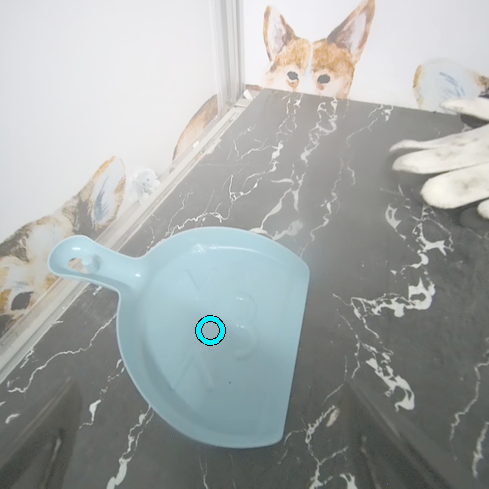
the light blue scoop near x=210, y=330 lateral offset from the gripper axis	0.3 cm to the left.
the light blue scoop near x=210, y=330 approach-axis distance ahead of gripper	9.2 cm.
